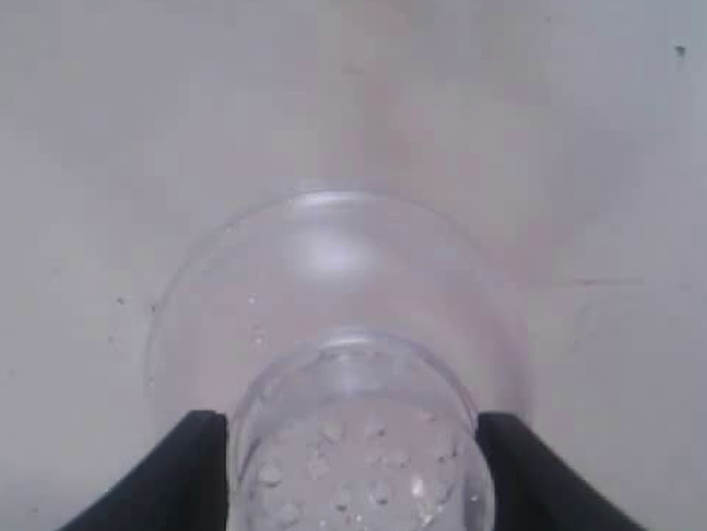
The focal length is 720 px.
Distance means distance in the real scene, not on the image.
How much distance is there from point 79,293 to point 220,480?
0.121 metres

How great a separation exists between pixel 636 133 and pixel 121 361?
18.2cm

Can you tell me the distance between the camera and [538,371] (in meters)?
0.233

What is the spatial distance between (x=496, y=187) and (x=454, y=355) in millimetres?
56

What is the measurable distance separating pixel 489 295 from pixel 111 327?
117 millimetres

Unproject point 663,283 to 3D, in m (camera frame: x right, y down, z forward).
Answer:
(0.103, 0.006, 0.242)

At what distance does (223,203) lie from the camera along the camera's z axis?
22.0 centimetres

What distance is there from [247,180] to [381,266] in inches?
1.95

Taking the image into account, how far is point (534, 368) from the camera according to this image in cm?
23.2

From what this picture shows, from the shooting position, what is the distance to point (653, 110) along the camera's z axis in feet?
0.803

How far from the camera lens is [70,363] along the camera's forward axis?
21.2 cm

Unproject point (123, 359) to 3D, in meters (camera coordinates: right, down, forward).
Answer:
(-0.069, 0.028, 0.214)

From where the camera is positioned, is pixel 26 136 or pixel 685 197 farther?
pixel 685 197

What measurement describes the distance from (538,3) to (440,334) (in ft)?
0.375

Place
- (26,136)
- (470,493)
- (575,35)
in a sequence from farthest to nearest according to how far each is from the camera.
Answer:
1. (575,35)
2. (26,136)
3. (470,493)

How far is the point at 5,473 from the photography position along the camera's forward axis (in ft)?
0.680

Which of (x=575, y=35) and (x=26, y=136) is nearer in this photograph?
(x=26, y=136)

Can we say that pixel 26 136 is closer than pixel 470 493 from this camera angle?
No

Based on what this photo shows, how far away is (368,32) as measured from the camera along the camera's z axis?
230 mm

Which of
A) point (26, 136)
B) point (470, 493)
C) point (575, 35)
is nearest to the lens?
point (470, 493)

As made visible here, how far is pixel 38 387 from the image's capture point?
0.688 feet

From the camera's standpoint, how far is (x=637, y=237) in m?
0.242

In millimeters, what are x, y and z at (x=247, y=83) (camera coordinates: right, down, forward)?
(-33, -56, 223)
